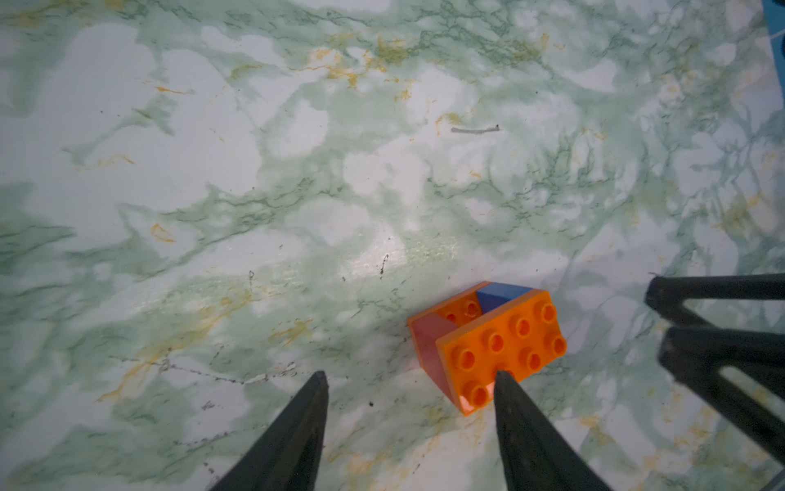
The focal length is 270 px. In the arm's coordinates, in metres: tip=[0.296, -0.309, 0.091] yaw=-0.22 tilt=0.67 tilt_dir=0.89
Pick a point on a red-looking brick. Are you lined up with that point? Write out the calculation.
Red-looking brick: pixel (427, 340)
Spot straight below the gripper: (363, 334)
Error right in the image ~ 0.029 m
Error up in the image ~ 0.001 m
Image right, in the arm's axes = (cos(yaw), sin(yaw)) = (cos(-0.22), sin(-0.22)) = (0.976, -0.218)
Image up, in the arm's axes = (-sin(yaw), cos(yaw)) = (0.218, 0.976)
Move = error right * image right + error up * image up = 0.029 * (0.976, -0.218) + 0.001 * (0.218, 0.976) = (0.029, -0.005) m
New position = tip + move = (0.296, -0.309) + (0.029, -0.005) = (0.325, -0.314) m
Distance to move = sqrt(0.029**2 + (-0.005)**2) = 0.029 m
Lined up (within 0.02 m)? 0.029 >= 0.02, so no
